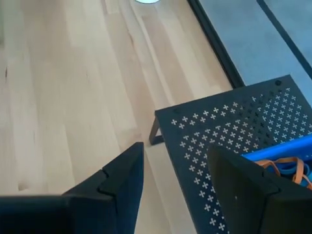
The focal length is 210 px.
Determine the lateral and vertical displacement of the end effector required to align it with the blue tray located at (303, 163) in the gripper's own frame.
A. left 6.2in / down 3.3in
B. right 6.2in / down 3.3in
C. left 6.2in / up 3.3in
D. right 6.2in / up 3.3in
B
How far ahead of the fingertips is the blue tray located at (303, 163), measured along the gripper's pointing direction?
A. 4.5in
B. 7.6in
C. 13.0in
A
